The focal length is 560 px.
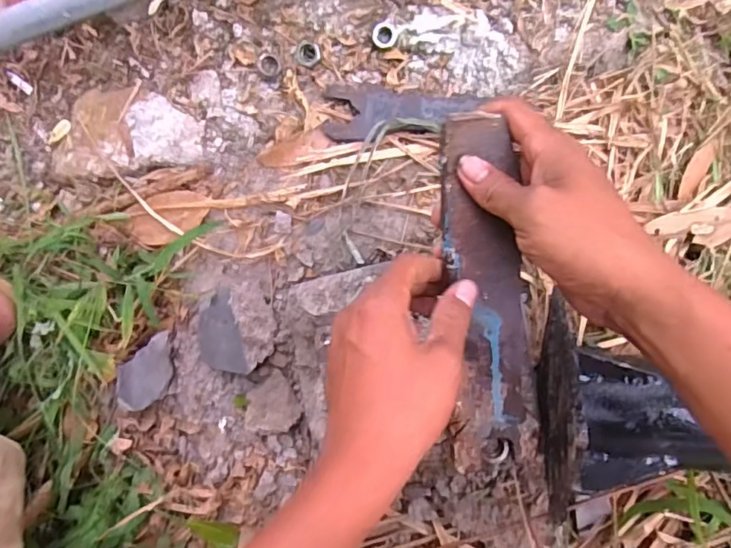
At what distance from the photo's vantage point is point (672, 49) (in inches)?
21.21

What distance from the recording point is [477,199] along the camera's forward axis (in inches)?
13.29

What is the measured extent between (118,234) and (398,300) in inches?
16.22

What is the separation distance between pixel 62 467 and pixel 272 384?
235 mm

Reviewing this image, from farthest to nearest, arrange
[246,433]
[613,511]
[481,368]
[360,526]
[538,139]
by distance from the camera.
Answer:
[246,433], [613,511], [481,368], [538,139], [360,526]

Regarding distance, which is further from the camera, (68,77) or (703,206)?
(68,77)

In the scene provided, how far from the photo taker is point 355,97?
1.865 feet

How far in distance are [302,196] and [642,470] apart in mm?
387

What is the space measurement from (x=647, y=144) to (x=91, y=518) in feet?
2.137

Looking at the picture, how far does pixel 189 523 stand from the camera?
60.1 centimetres

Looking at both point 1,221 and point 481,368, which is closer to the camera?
point 481,368

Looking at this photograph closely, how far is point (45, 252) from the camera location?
0.604m

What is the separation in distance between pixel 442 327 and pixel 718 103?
409mm

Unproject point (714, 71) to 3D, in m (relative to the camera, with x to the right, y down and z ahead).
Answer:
(0.337, -0.196, 0.545)

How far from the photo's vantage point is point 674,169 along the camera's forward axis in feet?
1.792

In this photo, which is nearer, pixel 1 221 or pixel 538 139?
pixel 538 139

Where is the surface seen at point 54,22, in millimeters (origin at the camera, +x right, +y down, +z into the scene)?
(-299, -242, 543)

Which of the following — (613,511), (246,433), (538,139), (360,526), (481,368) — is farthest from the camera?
(246,433)

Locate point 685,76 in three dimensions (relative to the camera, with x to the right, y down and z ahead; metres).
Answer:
(0.308, -0.190, 0.543)

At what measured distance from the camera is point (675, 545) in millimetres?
515

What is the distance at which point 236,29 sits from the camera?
1.907 ft

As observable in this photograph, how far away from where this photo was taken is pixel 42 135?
23.76 inches

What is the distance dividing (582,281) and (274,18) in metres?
0.442
